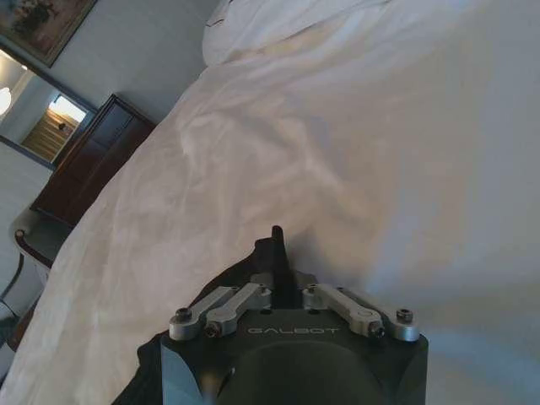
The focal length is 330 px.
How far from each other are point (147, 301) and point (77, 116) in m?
2.915

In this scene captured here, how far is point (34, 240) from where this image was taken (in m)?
2.430

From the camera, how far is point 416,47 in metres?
0.286

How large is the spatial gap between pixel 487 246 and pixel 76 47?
3.230 m

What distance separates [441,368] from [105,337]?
422 mm

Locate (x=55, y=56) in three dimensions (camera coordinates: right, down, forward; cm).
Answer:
(-166.7, -117.7, 260.2)

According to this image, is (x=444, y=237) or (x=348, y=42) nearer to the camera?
(x=444, y=237)

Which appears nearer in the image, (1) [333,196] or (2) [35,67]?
(1) [333,196]

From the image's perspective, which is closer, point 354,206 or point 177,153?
point 354,206

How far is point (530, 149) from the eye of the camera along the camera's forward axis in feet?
0.535

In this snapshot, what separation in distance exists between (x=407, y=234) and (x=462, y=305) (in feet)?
0.161

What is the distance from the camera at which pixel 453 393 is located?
0.143 m

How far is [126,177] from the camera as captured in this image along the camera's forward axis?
40.98 inches

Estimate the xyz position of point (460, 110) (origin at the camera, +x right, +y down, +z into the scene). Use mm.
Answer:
(123, -60, 207)

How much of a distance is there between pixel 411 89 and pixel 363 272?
0.153m

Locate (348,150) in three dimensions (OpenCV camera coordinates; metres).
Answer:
(0.068, -0.044, 0.269)

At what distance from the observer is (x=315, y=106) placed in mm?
354

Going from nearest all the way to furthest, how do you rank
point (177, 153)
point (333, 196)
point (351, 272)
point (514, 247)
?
point (514, 247), point (351, 272), point (333, 196), point (177, 153)

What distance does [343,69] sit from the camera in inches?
14.28

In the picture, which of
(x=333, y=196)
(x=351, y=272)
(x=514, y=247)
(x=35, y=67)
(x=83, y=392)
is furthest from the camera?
(x=35, y=67)

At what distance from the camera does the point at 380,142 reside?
0.805ft

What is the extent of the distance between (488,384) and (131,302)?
407 millimetres

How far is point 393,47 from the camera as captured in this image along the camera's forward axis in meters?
0.316
